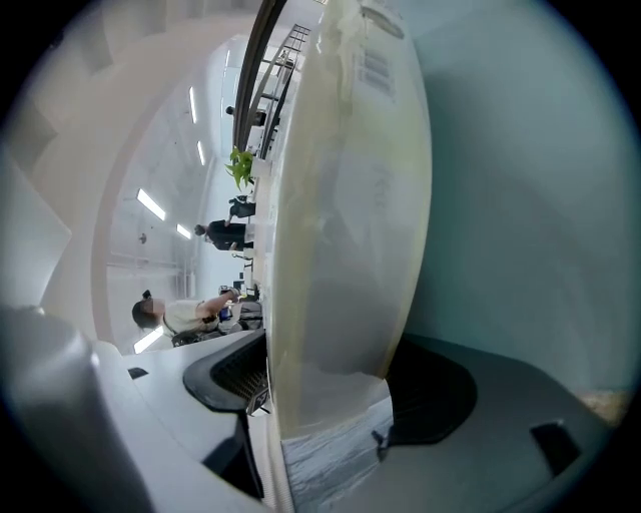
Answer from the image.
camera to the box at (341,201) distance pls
Roughly 5.6 cm.
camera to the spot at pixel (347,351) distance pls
Roughly 6.4 cm.
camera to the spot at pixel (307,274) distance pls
Roughly 5.8 cm.
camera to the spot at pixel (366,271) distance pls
Roughly 6.0 cm.
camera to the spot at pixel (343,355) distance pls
Roughly 6.4 cm.
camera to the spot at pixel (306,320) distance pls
Roughly 6.0 cm.
